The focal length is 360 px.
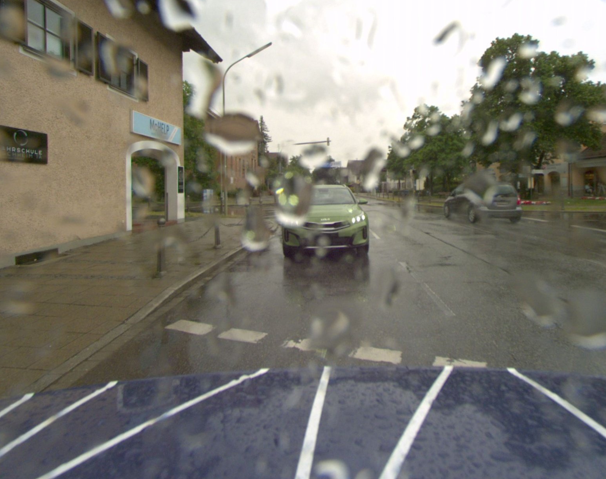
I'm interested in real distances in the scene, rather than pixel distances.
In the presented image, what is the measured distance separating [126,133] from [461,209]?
37.6 ft

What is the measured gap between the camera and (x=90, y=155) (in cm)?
865

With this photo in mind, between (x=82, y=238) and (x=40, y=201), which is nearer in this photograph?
(x=40, y=201)

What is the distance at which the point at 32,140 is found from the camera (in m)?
6.92

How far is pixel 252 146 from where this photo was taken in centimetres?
6369

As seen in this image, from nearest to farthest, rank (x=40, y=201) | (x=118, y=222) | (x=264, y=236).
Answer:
1. (x=40, y=201)
2. (x=118, y=222)
3. (x=264, y=236)

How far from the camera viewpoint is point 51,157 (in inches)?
298

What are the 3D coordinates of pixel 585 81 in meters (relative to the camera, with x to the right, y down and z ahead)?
(22.52, -12.38, 25.25)

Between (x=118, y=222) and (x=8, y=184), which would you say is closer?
(x=8, y=184)

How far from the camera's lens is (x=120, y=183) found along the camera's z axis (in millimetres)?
9844

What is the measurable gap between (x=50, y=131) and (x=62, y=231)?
210cm

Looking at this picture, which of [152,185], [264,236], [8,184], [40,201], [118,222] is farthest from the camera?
[152,185]

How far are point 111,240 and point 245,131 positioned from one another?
183 feet

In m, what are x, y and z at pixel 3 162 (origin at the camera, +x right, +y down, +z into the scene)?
(-5.23, -1.39, 6.60)

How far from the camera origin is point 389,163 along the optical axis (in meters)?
62.7

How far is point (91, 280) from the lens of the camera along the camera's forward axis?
21.1 ft

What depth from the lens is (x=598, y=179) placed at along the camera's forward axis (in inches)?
1325

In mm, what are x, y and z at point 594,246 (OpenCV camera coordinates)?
(7279, 187, 8487)

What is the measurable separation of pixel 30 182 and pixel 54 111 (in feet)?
5.16

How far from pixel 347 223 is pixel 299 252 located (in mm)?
1094

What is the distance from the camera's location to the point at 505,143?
2532cm

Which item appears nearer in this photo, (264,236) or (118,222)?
(118,222)

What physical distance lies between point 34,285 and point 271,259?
162 inches
